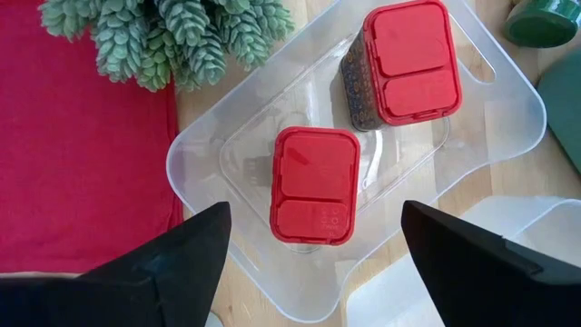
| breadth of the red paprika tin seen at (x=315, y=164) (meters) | 0.05 |
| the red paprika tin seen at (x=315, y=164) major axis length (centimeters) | 7 |
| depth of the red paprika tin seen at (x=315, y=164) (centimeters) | 17 |
